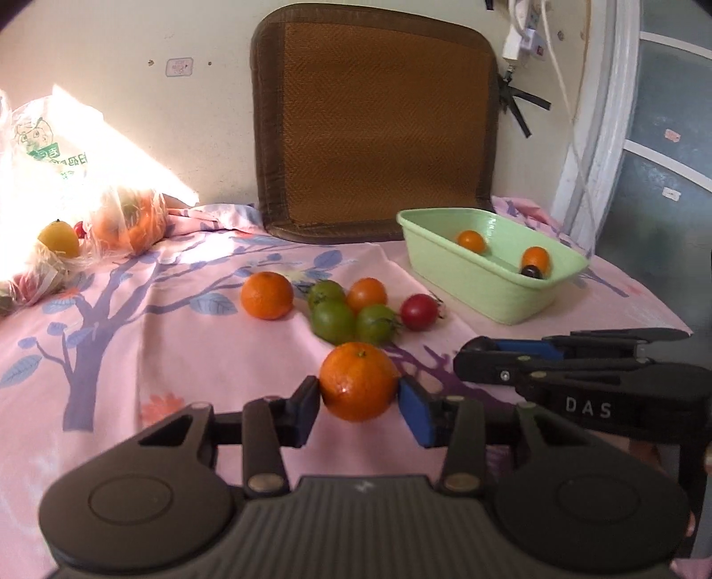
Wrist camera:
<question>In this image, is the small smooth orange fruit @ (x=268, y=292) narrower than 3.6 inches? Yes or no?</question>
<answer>Yes</answer>
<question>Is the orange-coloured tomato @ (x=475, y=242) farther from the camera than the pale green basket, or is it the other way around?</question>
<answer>The orange-coloured tomato</answer>
